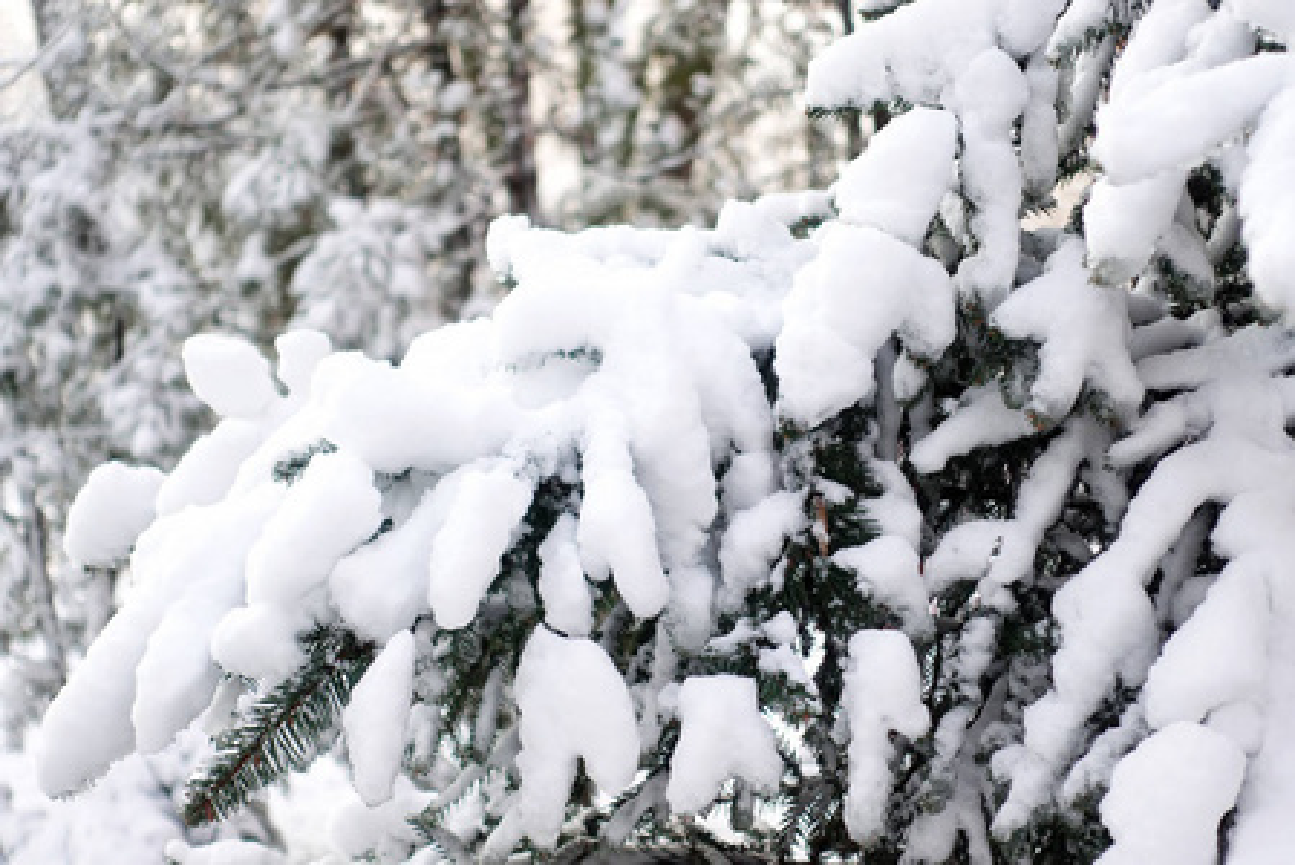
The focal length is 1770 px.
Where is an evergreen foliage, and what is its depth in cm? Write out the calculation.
Pixel: (281, 728)
Edges: (188, 823), (361, 641)
Size in the image = √((361 - 188)² + (823 - 641)²) = 251 px
Actual size ≈ 13.5 cm
Distance = focal length × actual size / size in the image = 1770 × 13.5 / 251 = 95.2 cm
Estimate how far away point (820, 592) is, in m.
1.009
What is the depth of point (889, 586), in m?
0.992
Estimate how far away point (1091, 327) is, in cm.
97.2
